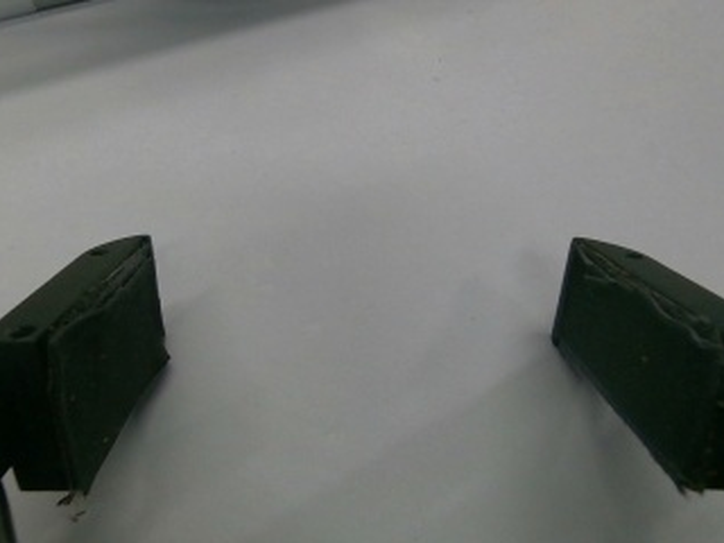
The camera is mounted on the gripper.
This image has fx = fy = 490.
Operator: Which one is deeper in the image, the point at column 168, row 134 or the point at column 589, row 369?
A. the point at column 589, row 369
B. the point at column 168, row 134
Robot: B. the point at column 168, row 134
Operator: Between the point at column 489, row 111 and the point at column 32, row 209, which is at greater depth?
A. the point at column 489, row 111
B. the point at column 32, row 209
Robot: A. the point at column 489, row 111
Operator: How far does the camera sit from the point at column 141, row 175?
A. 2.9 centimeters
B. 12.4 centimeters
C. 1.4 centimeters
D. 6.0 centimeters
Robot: B. 12.4 centimeters
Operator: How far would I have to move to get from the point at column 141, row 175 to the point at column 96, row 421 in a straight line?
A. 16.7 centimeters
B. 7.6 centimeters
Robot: B. 7.6 centimeters
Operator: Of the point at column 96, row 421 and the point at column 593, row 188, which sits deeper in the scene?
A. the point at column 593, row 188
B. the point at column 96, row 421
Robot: A. the point at column 593, row 188
